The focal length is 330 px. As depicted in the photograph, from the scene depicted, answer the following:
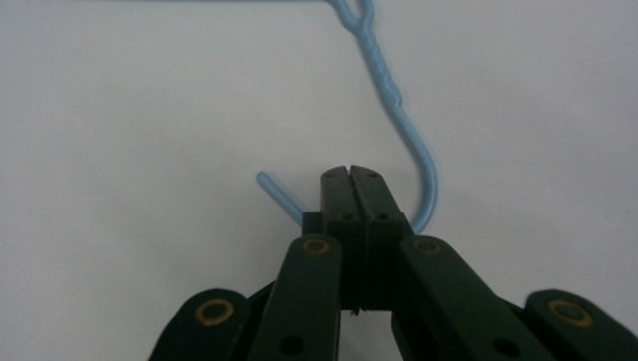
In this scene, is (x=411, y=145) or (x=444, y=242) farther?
(x=411, y=145)

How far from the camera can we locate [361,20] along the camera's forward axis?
4.85 inches

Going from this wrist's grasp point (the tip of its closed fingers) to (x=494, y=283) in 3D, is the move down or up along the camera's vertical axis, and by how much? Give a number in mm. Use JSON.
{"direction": "down", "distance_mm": 27}

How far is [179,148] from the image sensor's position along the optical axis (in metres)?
0.126

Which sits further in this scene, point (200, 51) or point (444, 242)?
point (200, 51)

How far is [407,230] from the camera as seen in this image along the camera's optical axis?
0.074 metres

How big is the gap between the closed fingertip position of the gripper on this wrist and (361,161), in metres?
0.015

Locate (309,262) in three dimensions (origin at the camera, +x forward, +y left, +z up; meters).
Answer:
(0.063, 0.002, -0.016)

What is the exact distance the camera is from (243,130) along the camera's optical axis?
12.4 cm

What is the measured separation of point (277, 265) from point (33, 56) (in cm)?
13.9

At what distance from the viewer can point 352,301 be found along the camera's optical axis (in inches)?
2.86

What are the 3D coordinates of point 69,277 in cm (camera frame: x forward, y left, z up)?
(12.4, 9.5, -3.7)

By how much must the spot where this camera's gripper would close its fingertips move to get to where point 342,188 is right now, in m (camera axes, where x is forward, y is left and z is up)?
(-0.027, 0.003, 0.004)

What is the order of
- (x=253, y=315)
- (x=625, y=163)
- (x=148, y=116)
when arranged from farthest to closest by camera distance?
(x=148, y=116) → (x=625, y=163) → (x=253, y=315)

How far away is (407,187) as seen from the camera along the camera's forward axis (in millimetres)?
114

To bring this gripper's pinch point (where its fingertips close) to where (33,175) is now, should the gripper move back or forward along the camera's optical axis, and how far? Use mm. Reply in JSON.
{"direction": "forward", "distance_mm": 20}

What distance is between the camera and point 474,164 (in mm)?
112

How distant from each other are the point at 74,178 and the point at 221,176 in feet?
0.204

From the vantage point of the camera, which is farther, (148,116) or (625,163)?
(148,116)

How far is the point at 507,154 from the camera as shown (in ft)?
0.365

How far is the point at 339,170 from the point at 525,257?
0.067 m

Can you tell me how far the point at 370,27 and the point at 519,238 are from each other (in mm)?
91

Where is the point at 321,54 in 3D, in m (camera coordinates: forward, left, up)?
(0.125, -0.001, 0.048)

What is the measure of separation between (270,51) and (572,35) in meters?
0.109

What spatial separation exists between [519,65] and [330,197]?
0.291ft

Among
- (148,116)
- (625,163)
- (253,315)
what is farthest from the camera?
(148,116)

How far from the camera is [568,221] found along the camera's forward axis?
0.347 feet
